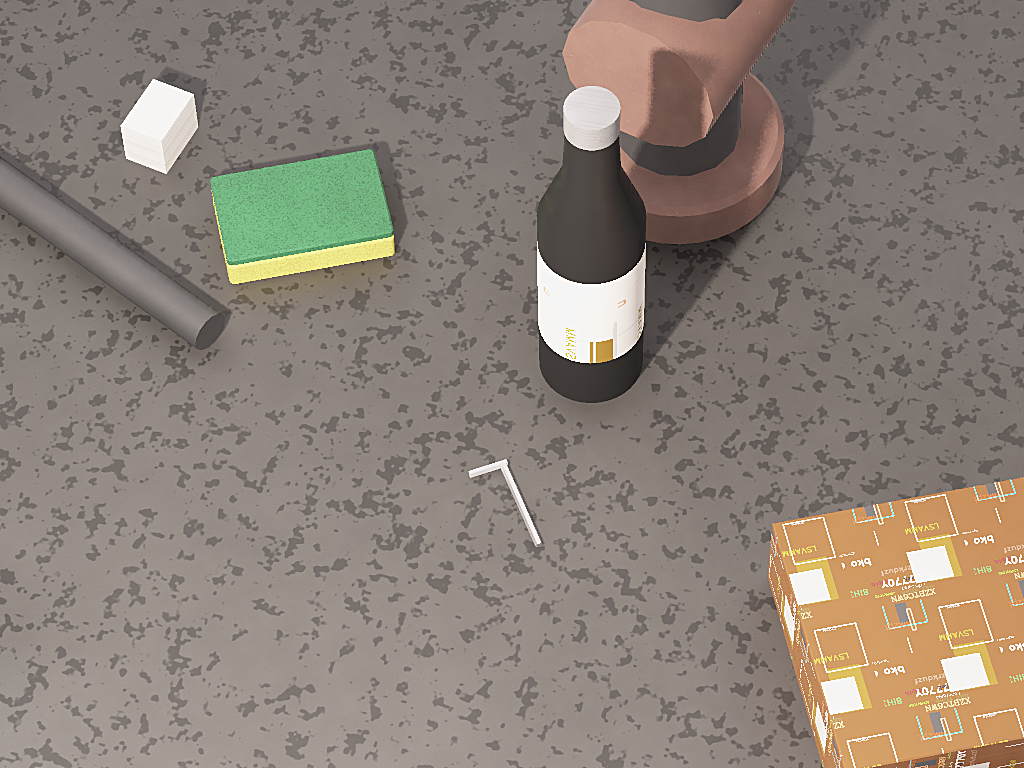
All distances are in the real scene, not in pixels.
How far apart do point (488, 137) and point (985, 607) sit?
18.09 inches

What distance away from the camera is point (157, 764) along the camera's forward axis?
1928 mm

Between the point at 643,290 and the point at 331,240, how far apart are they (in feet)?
0.666

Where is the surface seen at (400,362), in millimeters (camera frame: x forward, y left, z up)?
(2076, 65, 12)

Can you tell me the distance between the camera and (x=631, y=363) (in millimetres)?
2044

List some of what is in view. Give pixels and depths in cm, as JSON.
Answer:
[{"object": "hex key", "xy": [515, 494], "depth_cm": 201.9}, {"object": "bottle", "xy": [591, 259], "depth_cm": 194.5}]

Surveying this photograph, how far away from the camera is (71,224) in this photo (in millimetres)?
2106

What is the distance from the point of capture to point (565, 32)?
221.7cm

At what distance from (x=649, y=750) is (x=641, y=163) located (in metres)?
0.373

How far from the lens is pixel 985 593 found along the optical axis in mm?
1914

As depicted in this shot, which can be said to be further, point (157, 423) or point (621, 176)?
point (157, 423)

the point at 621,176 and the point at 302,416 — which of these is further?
the point at 302,416

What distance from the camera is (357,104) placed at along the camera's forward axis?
2187 mm

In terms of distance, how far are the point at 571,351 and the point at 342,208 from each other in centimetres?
18.2

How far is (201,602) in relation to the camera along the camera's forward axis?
1.986 m

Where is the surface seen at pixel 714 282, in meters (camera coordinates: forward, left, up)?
(2.106, -0.119, 0.060)

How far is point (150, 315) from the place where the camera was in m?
2.088
